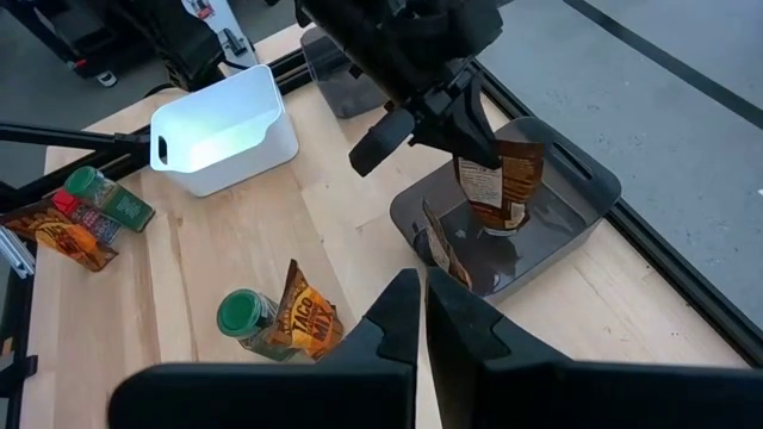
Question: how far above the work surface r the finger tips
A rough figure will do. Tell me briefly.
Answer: The tips are 12 inches up.

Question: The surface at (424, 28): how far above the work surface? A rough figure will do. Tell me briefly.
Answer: Its height is 10 inches.

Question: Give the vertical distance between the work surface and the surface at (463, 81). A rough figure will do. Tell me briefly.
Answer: Its height is 8 inches.

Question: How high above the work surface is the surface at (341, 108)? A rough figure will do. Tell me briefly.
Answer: It's 1 inch up.

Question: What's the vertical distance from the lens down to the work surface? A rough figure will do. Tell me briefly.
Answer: It's 16 inches up.

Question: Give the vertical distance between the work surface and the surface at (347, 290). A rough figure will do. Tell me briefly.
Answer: It's 0 inches up.

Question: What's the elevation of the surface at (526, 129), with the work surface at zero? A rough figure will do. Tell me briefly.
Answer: It's 3 inches up.

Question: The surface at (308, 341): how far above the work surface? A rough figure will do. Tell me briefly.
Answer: It's 2 inches up.

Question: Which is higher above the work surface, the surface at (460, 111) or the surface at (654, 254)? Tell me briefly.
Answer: The surface at (460, 111) is higher.

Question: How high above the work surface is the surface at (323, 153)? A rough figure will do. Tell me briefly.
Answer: Its height is 0 inches.

